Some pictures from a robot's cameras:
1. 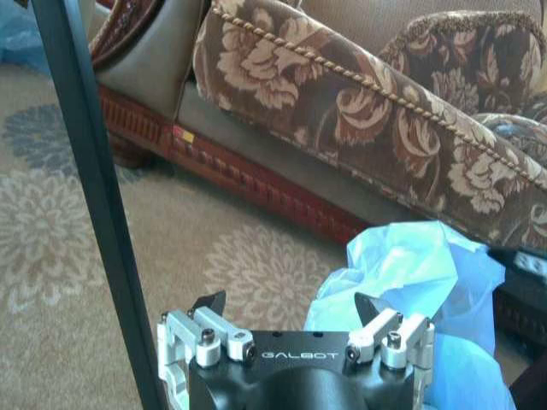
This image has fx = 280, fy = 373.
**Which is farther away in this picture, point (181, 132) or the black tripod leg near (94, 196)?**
Point (181, 132)

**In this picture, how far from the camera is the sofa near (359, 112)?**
664 mm

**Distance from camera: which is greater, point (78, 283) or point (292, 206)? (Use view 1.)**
Point (292, 206)

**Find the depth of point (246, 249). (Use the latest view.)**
773 mm

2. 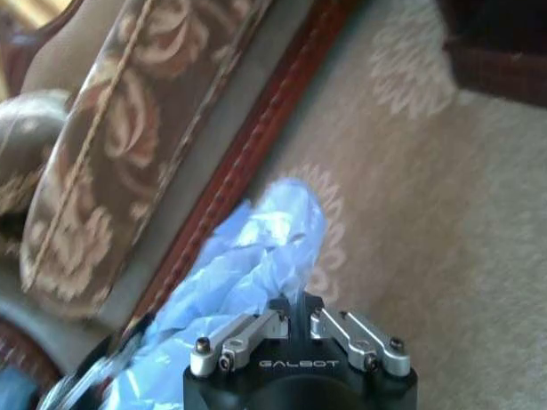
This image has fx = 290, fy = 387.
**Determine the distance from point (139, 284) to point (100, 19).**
978 mm

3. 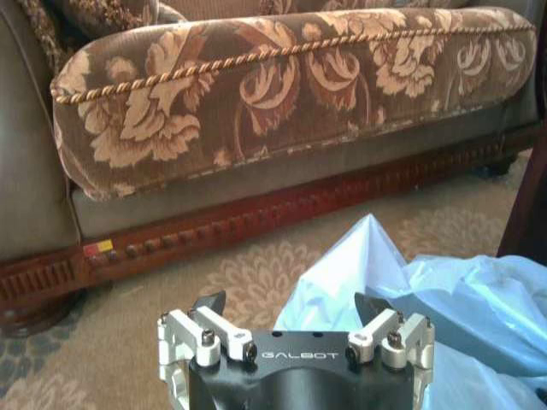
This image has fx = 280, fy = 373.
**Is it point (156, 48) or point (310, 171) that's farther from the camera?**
Point (310, 171)

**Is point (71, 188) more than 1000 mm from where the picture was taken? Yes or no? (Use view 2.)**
No

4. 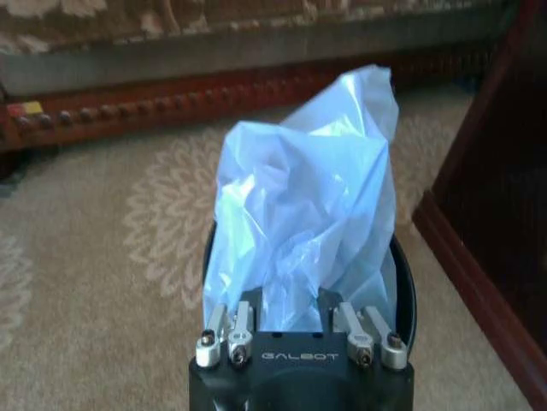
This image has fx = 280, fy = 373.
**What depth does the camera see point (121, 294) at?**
537 mm

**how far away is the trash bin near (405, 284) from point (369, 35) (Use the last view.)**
645 mm

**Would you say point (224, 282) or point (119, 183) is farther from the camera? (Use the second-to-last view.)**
Point (224, 282)

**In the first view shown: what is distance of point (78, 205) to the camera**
626 mm

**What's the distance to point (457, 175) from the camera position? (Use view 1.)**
715 mm

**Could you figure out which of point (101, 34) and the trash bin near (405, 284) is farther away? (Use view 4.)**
Point (101, 34)

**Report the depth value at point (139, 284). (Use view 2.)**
782 mm

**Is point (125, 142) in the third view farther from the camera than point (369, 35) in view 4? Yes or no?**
No

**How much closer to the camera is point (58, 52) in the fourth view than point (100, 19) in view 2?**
756 mm

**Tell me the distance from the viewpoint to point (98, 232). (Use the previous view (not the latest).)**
612 mm

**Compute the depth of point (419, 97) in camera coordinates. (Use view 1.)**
686 mm

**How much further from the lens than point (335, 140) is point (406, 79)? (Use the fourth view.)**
624 mm

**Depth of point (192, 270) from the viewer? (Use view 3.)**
768 mm

